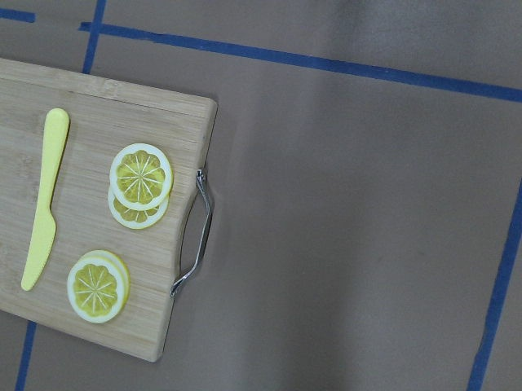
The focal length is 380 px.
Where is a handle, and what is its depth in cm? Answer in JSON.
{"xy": [57, 120], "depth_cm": 34.1}
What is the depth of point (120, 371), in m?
0.350
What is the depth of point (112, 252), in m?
0.334
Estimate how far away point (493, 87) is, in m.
0.290
